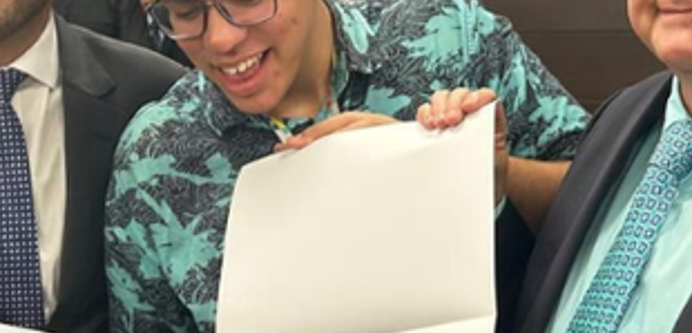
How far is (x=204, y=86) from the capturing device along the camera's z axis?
63.8 inches

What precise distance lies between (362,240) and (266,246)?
13cm

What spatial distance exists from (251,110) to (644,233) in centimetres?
51

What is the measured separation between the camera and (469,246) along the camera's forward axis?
131cm

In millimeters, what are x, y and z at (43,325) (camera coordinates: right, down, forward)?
(-410, 215, 1680)

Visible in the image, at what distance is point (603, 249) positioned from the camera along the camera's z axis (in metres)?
1.35

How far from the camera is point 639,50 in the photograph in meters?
6.09

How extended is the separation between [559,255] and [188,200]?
19.2 inches

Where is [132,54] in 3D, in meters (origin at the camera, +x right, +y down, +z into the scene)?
(-0.32, -0.17, 1.87)

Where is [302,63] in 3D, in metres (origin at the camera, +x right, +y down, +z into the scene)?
(-0.06, -0.13, 1.58)

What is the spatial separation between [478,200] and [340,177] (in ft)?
0.57

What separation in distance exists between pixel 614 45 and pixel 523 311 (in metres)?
4.96

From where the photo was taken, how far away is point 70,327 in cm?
168

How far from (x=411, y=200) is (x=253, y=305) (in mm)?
226

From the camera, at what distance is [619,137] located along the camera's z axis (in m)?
1.43

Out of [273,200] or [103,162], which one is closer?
[273,200]

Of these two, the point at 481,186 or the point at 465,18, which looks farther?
the point at 465,18

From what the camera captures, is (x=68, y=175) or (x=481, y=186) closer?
(x=481, y=186)

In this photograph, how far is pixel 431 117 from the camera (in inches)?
53.9

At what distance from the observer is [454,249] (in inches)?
51.7

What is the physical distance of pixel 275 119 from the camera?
1605mm
